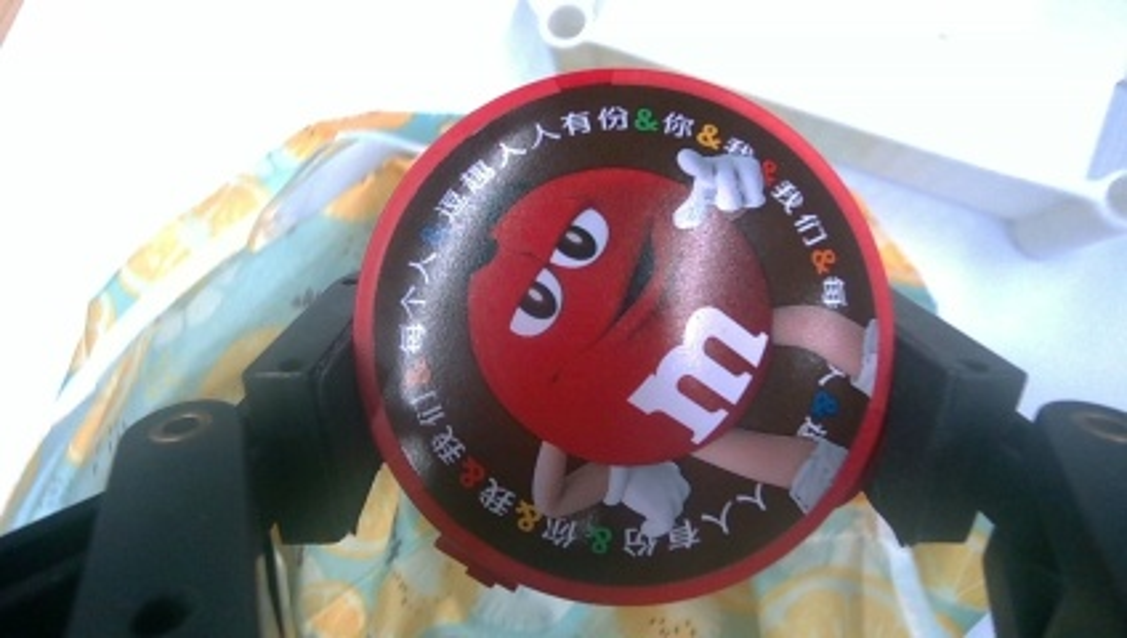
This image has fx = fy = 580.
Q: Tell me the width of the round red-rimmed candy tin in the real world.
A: approximately 7.4 centimeters
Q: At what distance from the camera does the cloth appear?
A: approximately 16.1 centimeters
